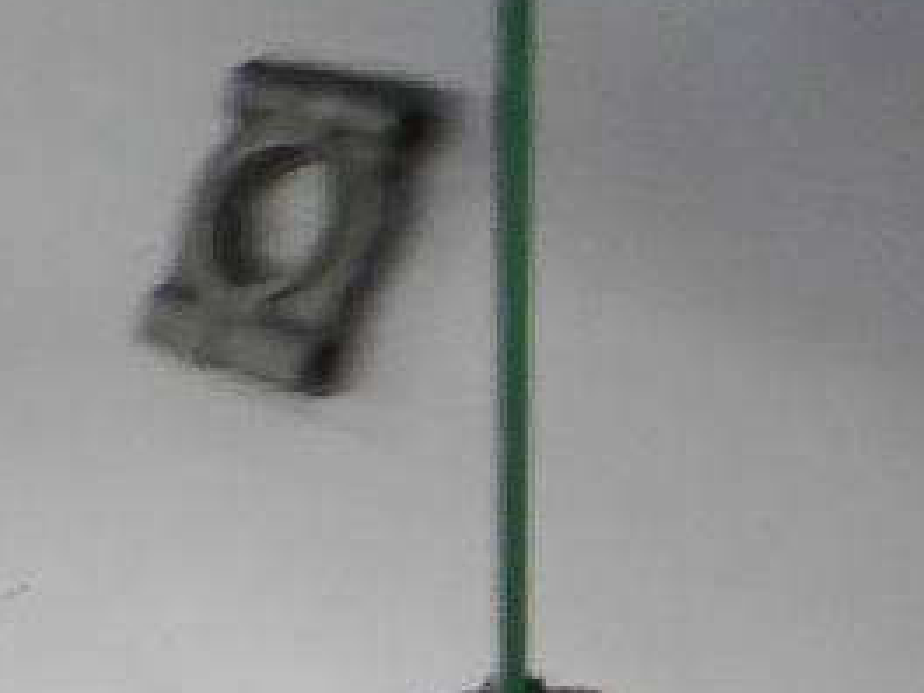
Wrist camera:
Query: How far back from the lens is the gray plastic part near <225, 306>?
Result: Roughly 28.1 cm.
